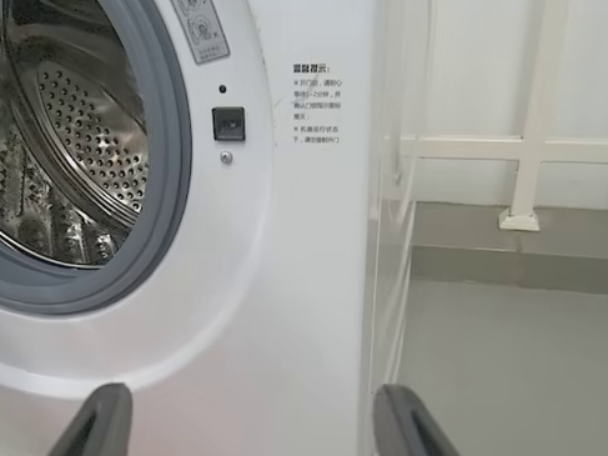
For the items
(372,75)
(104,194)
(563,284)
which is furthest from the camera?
(563,284)

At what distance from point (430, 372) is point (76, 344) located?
2.017ft

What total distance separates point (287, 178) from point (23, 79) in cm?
59.5

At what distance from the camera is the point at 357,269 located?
0.43 metres

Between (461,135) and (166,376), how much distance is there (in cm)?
105.7

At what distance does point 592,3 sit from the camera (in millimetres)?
1315

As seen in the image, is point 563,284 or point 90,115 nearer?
point 90,115

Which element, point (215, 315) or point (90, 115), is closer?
point (215, 315)

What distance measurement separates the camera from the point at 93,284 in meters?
0.51

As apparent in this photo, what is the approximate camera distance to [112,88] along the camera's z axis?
0.82 meters

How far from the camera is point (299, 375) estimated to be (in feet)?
1.55

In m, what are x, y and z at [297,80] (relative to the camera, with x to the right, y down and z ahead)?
(-0.007, -0.088, 0.399)

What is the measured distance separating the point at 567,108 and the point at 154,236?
44.41 inches

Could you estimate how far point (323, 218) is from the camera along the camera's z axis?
0.42 metres

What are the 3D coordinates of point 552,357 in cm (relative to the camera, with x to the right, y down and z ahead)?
(40.1, 21.3, 103.2)

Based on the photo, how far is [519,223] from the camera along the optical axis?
1.34 m

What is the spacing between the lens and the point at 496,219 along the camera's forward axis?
1407 millimetres

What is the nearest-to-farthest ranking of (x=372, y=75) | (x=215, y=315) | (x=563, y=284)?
(x=372, y=75) < (x=215, y=315) < (x=563, y=284)

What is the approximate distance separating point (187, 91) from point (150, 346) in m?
0.22

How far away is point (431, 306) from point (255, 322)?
2.578 ft

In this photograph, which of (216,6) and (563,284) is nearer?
(216,6)

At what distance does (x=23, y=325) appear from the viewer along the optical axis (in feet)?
1.80

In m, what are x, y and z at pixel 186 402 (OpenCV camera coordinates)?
(-0.102, 0.149, 0.506)
